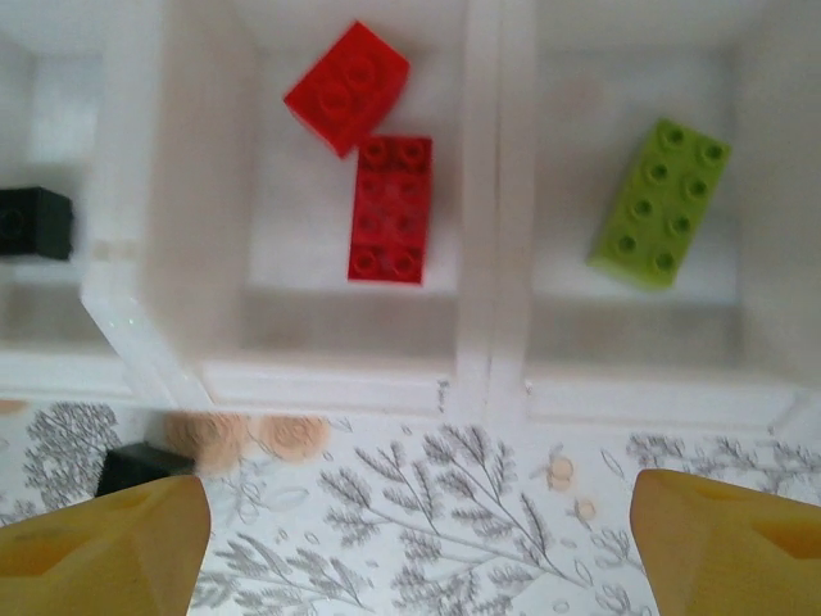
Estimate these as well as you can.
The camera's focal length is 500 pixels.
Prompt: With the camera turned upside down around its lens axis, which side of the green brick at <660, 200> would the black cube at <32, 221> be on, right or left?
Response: right

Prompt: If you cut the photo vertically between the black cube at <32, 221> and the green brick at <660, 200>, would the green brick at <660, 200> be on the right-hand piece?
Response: yes

